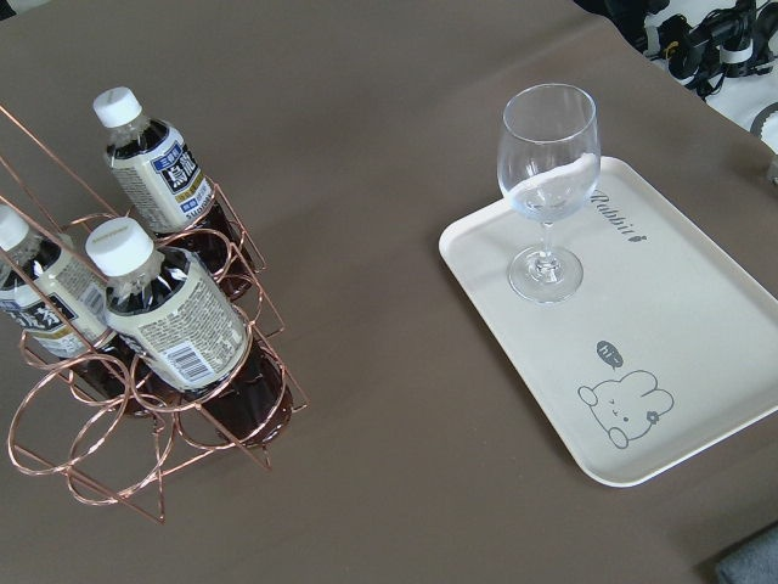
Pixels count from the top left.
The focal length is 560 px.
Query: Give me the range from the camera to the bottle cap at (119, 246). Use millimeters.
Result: About 318mm.
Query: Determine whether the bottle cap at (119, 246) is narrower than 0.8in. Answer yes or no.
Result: No.
